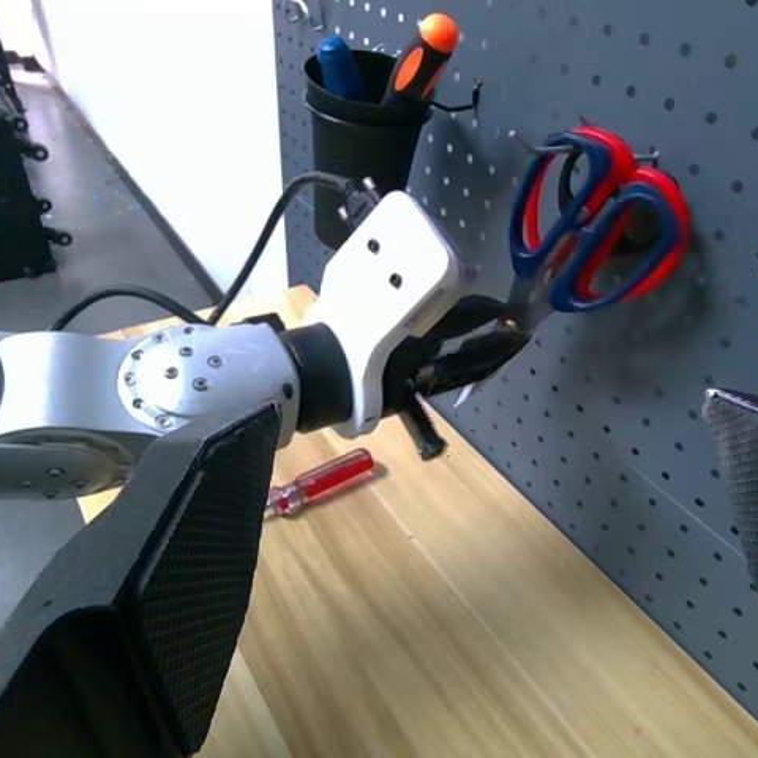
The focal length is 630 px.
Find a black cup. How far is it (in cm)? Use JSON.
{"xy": [363, 138], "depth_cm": 37.6}
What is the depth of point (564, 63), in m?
0.329
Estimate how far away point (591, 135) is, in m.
0.293
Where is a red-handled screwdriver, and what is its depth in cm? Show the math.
Pixel: (424, 59)
Edges: (401, 52), (440, 72)
Span in the image = √((440 − 401)² + (72 − 52)²) = 44 px
Actual span ≈ 2.5 cm
Distance = focal length × actual span ÷ span in the image = 630 × 2.5 ÷ 44 = 35.8 cm
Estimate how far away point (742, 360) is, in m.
0.298
